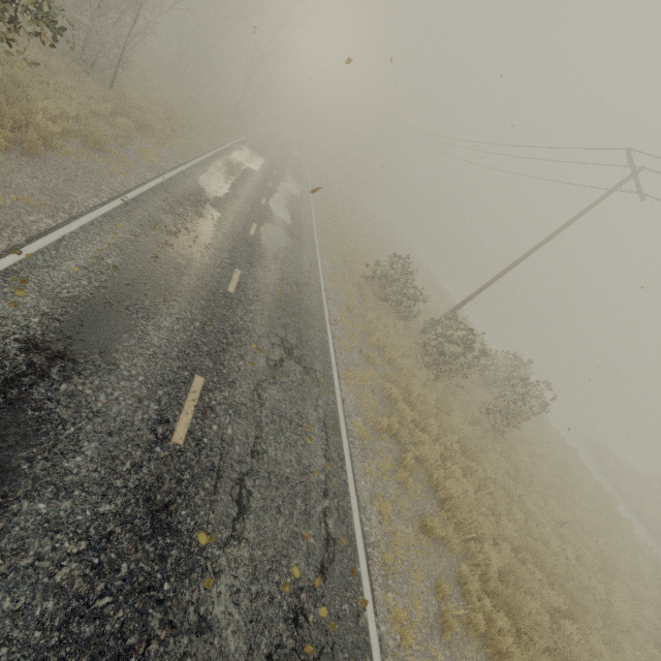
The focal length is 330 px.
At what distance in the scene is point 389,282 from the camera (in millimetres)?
18438

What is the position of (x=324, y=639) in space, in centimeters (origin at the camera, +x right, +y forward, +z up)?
(-8, 443, -415)

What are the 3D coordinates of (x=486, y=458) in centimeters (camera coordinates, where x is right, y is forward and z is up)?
(560, 1183, -456)

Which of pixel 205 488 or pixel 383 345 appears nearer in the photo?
pixel 205 488

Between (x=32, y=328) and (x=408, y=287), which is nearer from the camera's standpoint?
(x=32, y=328)

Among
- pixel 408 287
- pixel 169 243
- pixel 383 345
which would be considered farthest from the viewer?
pixel 408 287

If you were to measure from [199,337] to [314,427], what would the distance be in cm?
318

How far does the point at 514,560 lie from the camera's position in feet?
28.1

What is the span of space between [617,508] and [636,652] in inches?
440

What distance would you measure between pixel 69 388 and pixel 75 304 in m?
1.88

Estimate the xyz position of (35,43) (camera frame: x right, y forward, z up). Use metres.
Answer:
(-12.44, 13.95, 12.09)

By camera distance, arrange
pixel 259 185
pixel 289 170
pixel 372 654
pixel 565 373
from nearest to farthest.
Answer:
pixel 372 654 < pixel 259 185 < pixel 289 170 < pixel 565 373

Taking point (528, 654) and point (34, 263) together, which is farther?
point (528, 654)

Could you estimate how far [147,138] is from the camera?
14.7 meters

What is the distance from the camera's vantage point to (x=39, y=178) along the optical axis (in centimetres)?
808

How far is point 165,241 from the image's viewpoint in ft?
29.8

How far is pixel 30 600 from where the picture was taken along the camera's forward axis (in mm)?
3082

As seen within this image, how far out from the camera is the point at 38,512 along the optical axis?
3551mm

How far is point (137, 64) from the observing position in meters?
23.0

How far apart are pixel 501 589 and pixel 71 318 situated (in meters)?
10.0

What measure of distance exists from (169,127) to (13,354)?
1826 cm
